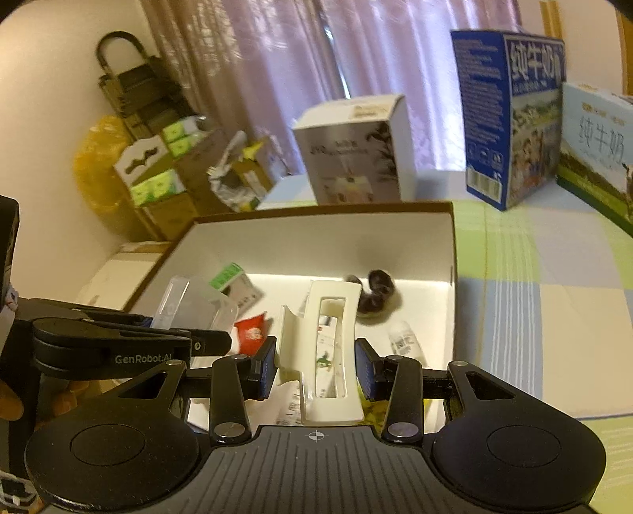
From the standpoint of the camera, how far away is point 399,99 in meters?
0.344

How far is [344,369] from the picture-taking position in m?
0.135

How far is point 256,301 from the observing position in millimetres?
411

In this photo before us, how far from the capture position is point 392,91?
1150mm

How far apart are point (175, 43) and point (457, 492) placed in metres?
2.049

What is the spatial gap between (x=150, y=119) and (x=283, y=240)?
1.590 metres

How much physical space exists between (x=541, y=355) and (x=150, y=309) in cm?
45.8

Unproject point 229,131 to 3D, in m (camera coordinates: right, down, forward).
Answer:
(-0.521, -0.850, 1.572)

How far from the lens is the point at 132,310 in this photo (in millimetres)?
306

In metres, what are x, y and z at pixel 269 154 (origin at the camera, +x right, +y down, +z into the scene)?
(-0.178, -0.449, 1.045)

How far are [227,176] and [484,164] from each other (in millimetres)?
930

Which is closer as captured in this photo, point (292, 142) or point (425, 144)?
point (425, 144)

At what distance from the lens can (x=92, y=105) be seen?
1048 millimetres

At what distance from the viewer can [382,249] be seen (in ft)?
1.080

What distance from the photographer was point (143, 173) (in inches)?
43.93

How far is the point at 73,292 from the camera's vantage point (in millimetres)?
1210

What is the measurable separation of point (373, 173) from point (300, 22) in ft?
3.981

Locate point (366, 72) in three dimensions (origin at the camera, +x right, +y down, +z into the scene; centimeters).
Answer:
(22.8, -92.6, 112.2)

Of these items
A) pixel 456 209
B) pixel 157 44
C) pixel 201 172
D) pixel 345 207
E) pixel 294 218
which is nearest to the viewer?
pixel 345 207

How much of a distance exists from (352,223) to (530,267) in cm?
24.8

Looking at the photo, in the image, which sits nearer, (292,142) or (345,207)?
(345,207)

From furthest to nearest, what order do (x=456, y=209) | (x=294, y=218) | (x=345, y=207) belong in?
(x=456, y=209), (x=294, y=218), (x=345, y=207)

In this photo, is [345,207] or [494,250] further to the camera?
[494,250]
